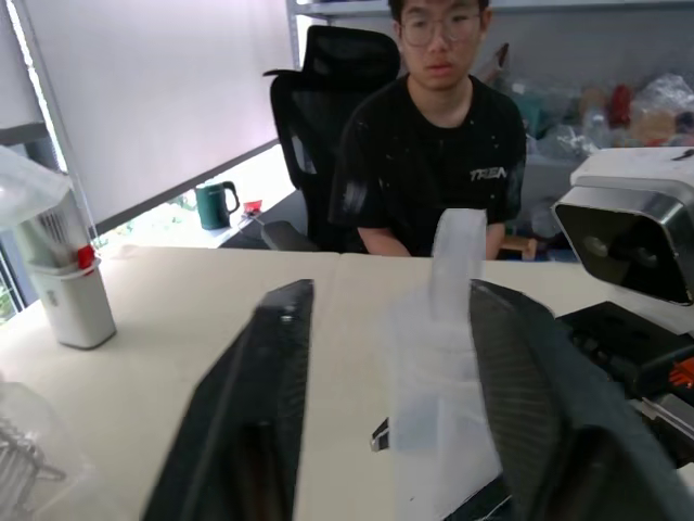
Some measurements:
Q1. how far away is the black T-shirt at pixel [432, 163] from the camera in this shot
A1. 0.918 m.

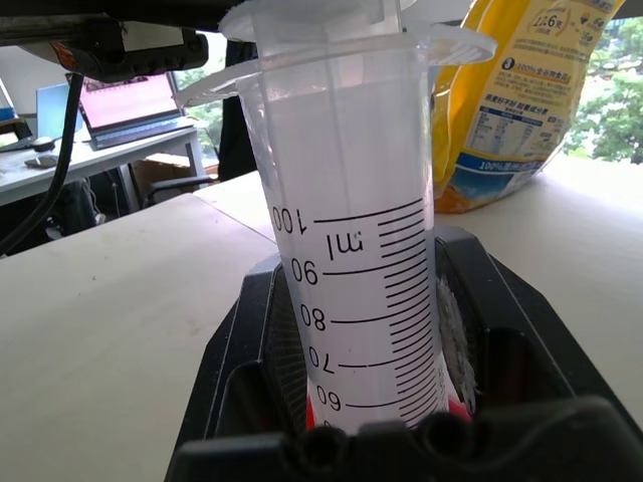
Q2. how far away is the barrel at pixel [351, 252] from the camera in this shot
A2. 0.075 m.

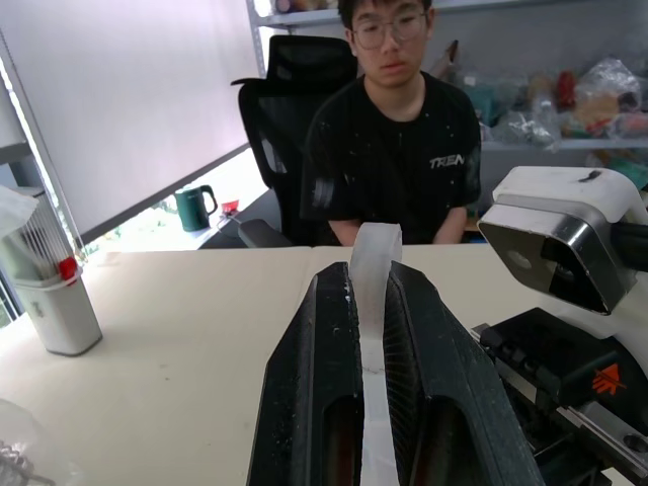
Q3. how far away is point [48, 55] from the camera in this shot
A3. 0.862 m.

